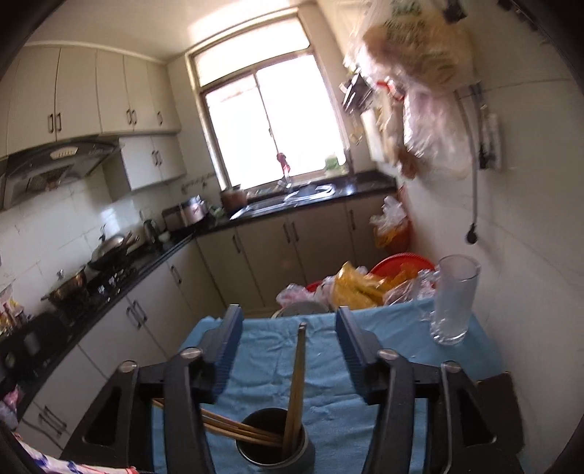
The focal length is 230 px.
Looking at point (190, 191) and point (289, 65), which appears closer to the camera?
point (289, 65)

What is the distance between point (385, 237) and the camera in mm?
1093

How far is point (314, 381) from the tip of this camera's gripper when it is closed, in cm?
29.6

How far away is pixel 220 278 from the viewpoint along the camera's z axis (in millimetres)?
1707

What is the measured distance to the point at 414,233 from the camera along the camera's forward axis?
3.364 feet

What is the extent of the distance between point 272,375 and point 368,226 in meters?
1.141

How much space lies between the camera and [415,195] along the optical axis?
0.898 meters

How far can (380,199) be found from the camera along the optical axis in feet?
4.038

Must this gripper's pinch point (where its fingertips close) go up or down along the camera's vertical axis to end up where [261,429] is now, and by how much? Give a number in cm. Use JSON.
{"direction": "down", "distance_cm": 18.2}

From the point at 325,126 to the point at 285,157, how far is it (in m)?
0.498

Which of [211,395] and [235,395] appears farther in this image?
[235,395]

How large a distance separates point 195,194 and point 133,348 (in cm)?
156.3

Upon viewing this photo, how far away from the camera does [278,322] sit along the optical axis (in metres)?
0.531

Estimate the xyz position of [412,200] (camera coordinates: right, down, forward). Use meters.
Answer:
(0.604, -0.249, 0.945)

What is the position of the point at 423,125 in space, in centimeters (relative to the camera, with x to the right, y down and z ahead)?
(33.1, -30.9, 41.0)

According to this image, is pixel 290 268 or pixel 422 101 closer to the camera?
pixel 422 101

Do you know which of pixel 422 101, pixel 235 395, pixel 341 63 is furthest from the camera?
pixel 341 63

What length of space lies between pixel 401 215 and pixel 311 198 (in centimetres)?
58.4

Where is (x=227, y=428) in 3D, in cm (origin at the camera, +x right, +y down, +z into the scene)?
(-6.7, 19.7, 18.6)

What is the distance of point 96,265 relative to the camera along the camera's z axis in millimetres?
978

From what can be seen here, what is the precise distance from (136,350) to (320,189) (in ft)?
5.197

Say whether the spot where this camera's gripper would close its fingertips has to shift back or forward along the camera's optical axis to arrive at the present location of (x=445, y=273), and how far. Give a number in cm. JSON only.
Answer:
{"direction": "forward", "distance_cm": 16.6}

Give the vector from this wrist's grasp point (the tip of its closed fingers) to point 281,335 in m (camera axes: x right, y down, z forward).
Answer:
(-0.017, 0.153, 0.355)

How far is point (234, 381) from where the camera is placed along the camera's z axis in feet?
1.260

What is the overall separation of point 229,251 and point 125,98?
1491mm

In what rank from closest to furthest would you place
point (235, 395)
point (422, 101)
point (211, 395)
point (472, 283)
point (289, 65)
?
point (211, 395) → point (472, 283) → point (235, 395) → point (422, 101) → point (289, 65)

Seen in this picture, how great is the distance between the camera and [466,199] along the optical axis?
0.465m
